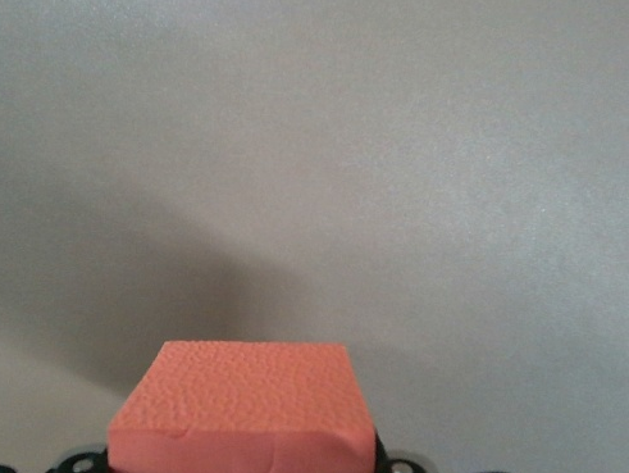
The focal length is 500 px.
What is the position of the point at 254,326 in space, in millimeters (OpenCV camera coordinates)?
(-27, 40, 220)

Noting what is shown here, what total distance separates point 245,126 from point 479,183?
10.0cm

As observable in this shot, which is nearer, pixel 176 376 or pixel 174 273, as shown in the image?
pixel 176 376

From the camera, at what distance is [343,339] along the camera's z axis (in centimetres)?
22.3

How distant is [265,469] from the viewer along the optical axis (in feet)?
0.349

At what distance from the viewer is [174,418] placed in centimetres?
10.7

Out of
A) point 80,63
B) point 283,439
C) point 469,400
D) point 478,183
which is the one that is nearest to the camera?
point 283,439

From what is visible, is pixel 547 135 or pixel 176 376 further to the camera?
pixel 547 135

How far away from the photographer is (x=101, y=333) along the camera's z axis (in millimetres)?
216

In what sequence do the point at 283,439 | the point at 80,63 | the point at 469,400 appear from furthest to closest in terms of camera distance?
the point at 469,400
the point at 80,63
the point at 283,439

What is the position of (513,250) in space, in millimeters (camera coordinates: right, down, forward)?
(85, 6, 219)

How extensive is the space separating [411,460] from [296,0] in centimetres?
16.5

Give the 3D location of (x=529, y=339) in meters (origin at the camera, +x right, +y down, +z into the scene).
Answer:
(0.097, 0.046, 0.229)

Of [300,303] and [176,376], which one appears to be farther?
[300,303]

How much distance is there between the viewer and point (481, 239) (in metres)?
0.217

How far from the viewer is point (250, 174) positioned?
20.5 cm

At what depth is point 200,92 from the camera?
0.197 meters

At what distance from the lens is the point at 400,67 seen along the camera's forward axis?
0.199 m

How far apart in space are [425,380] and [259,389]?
128mm

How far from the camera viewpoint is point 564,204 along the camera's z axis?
0.216m

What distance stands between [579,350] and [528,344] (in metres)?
0.024

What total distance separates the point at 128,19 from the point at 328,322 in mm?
148
